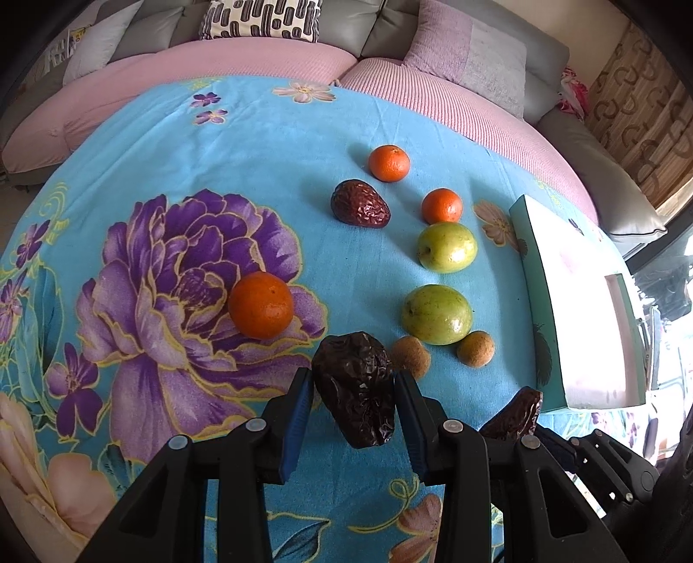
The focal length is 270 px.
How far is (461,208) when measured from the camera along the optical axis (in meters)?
0.201

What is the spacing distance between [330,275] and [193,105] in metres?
0.294

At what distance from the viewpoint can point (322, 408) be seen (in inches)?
5.18

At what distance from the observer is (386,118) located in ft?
0.935

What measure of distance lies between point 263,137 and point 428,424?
0.269 metres

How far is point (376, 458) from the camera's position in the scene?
125mm

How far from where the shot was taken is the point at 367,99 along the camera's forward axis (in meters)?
0.299

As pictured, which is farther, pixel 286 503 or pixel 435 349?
pixel 435 349

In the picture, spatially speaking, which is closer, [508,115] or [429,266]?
[429,266]

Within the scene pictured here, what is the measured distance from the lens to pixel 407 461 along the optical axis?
0.420ft

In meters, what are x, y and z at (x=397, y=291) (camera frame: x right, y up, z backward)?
(0.031, 0.009, -0.175)

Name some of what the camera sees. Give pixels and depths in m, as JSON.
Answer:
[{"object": "wrinkled dried date", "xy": [355, 388], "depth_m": 0.107}, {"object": "box", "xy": [576, 312], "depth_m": 0.226}, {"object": "blue floral cloth", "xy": [260, 173], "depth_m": 0.191}]

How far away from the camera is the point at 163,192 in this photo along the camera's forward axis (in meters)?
0.158

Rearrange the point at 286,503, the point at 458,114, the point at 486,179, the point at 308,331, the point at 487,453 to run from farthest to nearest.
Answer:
the point at 458,114
the point at 486,179
the point at 308,331
the point at 286,503
the point at 487,453

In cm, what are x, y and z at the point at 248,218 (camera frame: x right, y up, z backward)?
(-7.1, 6.0, -16.7)

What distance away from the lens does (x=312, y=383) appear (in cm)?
11.6

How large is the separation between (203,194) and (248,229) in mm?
56

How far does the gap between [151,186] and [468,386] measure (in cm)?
28.5
